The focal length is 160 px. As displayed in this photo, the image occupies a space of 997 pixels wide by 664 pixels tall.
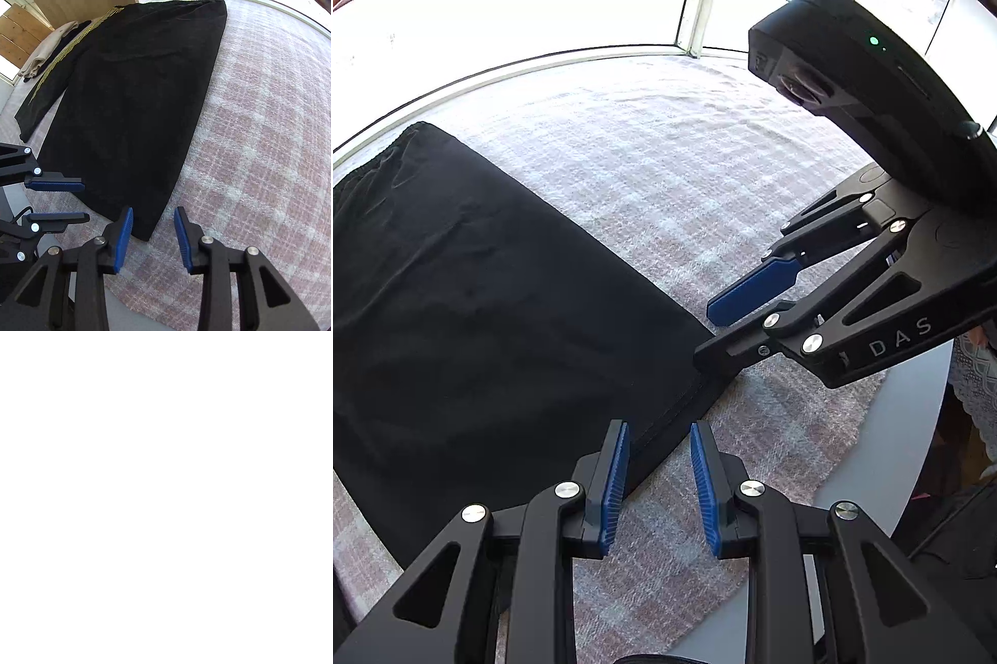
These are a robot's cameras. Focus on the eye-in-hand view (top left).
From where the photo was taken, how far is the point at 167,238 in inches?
4.42

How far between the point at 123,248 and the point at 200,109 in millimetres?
127

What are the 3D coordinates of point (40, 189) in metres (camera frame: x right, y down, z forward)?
(-0.091, 0.018, 0.088)

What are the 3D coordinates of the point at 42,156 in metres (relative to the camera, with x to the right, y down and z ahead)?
(-0.183, -0.015, 0.183)

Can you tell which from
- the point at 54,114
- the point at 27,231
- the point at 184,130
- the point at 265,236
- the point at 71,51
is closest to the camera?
the point at 27,231

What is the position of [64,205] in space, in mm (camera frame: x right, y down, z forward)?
(-114, 46, 148)

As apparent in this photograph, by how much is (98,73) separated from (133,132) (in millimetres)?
130

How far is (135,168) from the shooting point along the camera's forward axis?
0.14 meters

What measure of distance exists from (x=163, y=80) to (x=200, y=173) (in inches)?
4.26

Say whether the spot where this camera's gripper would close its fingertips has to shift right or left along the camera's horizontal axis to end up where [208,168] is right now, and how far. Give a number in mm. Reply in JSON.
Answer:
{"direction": "right", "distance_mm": 42}

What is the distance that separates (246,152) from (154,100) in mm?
99

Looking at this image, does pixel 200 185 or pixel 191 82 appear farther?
pixel 191 82

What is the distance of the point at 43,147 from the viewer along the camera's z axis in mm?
186

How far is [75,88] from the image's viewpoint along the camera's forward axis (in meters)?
0.19

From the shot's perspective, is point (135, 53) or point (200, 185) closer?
point (200, 185)

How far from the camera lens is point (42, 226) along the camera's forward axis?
78 mm

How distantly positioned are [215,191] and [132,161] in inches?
2.97

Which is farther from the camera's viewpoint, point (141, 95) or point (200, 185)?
point (141, 95)

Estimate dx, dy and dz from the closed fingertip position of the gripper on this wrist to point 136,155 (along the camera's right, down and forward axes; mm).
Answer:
(-18, -49, 12)

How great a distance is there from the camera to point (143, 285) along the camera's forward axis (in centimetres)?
10.4

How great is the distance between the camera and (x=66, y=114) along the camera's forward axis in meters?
0.18

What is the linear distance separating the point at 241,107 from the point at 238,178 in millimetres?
65

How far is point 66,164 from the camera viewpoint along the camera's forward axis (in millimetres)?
164

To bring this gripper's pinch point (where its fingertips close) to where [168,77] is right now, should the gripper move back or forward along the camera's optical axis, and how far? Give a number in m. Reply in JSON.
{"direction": "forward", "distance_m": 0.025}

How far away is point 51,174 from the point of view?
0.316ft

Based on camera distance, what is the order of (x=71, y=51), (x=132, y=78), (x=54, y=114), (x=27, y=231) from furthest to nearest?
(x=71, y=51) → (x=54, y=114) → (x=132, y=78) → (x=27, y=231)

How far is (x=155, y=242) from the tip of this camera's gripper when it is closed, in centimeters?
2.6
